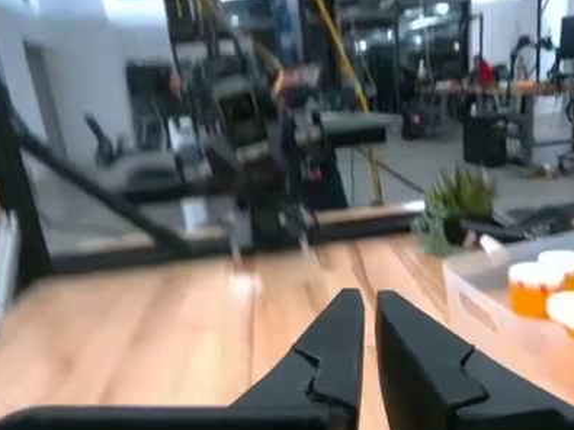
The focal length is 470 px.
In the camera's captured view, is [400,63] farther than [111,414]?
Yes

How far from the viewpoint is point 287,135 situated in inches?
22.57

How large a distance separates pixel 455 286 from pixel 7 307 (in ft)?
1.91

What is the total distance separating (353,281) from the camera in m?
0.61

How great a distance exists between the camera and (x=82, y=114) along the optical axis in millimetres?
3512

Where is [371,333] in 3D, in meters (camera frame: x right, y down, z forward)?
(0.089, 0.124, 0.486)

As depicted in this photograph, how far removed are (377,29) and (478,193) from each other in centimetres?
415.5

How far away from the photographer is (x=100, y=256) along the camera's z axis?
0.77 metres

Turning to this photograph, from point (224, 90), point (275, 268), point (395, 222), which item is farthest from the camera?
point (395, 222)

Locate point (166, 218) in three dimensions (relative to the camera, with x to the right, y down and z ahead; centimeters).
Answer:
(-20.3, 0.7, 82.8)

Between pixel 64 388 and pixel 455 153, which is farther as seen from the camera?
pixel 455 153

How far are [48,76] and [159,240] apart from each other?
3.23m

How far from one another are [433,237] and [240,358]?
337 millimetres

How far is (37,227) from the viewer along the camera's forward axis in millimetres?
736

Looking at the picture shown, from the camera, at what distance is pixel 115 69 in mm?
3432

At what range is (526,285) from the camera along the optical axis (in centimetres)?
39.1

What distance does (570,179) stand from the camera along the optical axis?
3464 millimetres

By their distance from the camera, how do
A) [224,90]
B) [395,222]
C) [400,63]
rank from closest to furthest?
[224,90]
[395,222]
[400,63]

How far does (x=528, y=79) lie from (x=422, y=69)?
959 mm

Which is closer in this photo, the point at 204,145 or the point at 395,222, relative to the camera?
the point at 204,145

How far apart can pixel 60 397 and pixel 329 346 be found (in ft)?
1.48

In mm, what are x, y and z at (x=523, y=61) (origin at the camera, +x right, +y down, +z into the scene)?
(2129, -1378, 4069)

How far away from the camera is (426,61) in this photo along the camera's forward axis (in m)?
4.40
